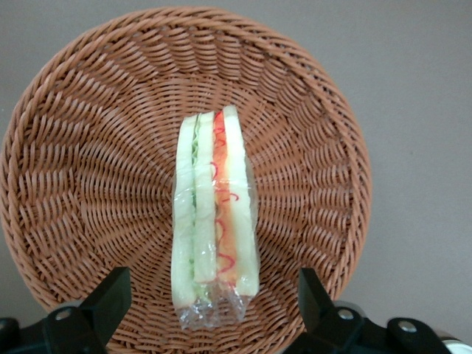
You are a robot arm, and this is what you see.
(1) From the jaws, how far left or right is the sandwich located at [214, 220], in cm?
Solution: Left: 0.2 centimeters
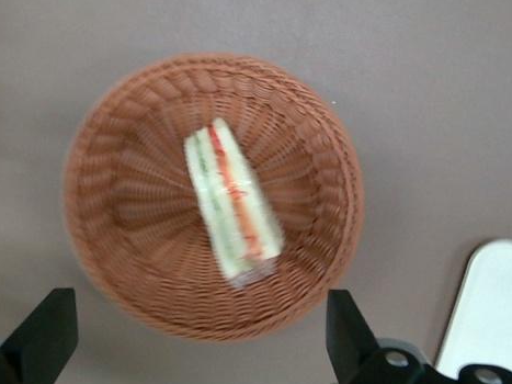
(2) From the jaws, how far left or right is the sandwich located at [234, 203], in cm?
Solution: Right: 1.1 centimeters
